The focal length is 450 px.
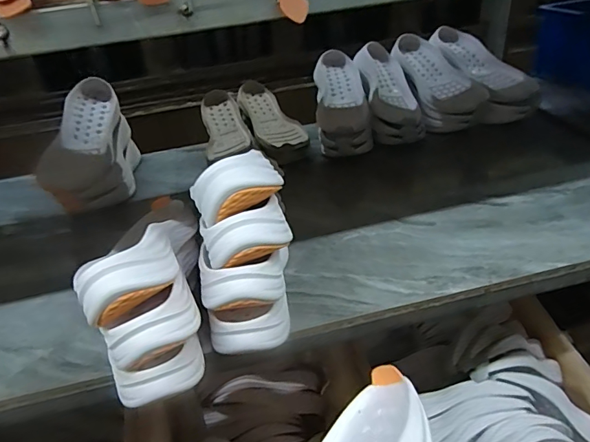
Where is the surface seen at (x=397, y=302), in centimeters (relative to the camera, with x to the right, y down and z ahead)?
(13.1, 10.4, 57.3)

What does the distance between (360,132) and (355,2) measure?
0.518m

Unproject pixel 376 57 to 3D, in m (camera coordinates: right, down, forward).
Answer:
(0.189, -0.377, 1.035)

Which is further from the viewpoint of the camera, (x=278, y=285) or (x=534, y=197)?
(x=534, y=197)

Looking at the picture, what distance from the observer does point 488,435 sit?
2.720 feet

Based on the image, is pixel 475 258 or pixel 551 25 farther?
pixel 551 25

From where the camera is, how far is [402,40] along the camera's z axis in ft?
3.450

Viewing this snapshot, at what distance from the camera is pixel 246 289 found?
464 millimetres

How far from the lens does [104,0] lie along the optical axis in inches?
12.73

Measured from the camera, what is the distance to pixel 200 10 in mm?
337

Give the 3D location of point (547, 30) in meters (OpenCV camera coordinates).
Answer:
(0.648, -0.491, 1.150)

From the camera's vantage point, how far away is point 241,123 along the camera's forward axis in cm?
99.1

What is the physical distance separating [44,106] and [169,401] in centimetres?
154.7

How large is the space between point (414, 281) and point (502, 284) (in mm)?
114

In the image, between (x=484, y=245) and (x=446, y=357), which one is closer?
(x=484, y=245)

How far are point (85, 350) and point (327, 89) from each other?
2.262 feet

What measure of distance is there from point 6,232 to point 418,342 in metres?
0.919

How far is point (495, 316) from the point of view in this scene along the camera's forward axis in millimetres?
1020

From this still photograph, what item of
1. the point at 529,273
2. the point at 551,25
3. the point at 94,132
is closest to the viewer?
the point at 529,273

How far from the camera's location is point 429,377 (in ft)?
3.350

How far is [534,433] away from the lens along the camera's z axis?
0.817 m

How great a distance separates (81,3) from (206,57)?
1.945 metres

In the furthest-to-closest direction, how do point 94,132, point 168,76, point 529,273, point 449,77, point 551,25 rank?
point 168,76 → point 551,25 → point 449,77 → point 94,132 → point 529,273
